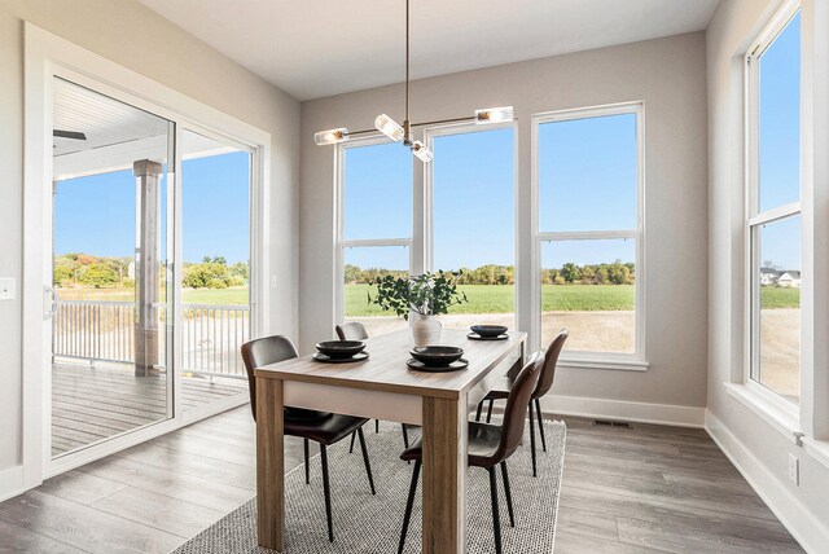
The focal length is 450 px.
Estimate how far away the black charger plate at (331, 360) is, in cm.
203.5
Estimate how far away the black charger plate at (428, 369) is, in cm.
186.4
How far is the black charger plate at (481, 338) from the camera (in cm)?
276.0
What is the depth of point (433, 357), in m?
1.881
